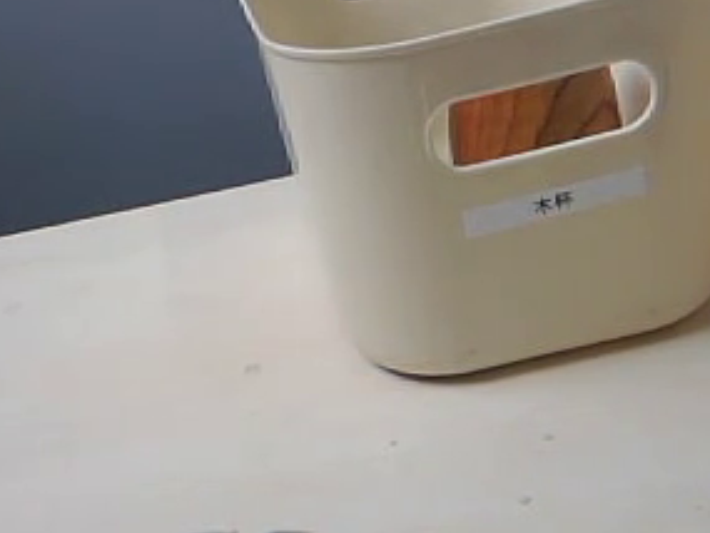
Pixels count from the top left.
the point at (26, 484) distance from viewpoint = 0.499 meters
the handle cut-out depth estimate = 0.584 meters
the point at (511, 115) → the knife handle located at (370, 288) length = can't see any knife handle
the point at (48, 28) depth from viewpoint = 1.042 meters
